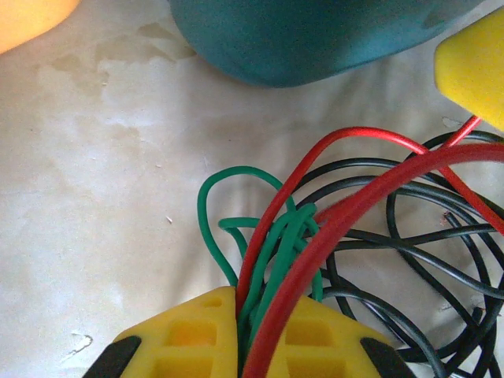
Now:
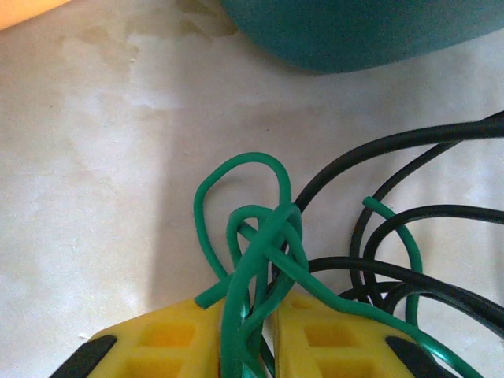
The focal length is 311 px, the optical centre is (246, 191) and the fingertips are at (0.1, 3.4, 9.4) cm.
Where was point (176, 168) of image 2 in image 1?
[150, 179]
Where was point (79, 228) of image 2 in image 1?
[65, 238]
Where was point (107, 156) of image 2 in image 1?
[86, 172]
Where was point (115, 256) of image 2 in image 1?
[99, 261]
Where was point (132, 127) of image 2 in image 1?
[107, 145]
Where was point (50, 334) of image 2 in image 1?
[45, 334]
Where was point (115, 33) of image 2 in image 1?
[86, 60]
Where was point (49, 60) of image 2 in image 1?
[26, 88]
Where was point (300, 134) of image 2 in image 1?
[258, 142]
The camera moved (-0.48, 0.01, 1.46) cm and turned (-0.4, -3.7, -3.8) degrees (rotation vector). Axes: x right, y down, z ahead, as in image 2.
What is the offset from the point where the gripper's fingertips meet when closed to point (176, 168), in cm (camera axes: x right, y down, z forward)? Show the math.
Match in image 1: (150, 179)
Lens distortion: small
Corrected for the turn = (150, 179) rotated by (0.4, 3.7, 3.8) degrees = (173, 171)
Disparity in x = 173 - 176 = -3 px, too small to triangulate
Depth ~ 10.1 cm
Right of the camera = (x - centre x) * depth / focal length = (176 - 246) * 10.1 / 311 = -2.3 cm
Down from the camera = (y - centre y) * depth / focal length = (168 - 191) * 10.1 / 311 = -0.7 cm
Offset = (right, down, depth) - fingertips = (-2.3, -0.7, 10.1) - (0.1, 3.4, 9.4) = (-2.4, -4.1, 0.7) cm
Between the fingers? no
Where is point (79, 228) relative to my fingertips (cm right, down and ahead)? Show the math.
Match in image 1: (65, 238)
Lens distortion: small, but the point shifts too little to triangulate reliably
Depth ~ 9.3 cm
Right of the camera = (x - centre x) * depth / focal length = (79 - 246) * 9.3 / 311 = -5.0 cm
Down from the camera = (y - centre y) * depth / focal length = (228 - 191) * 9.3 / 311 = 1.1 cm
Offset = (right, down, depth) - fingertips = (-5.0, 1.1, 9.3) - (0.1, 3.4, 9.4) = (-5.1, -2.3, -0.1) cm
Between the fingers? no
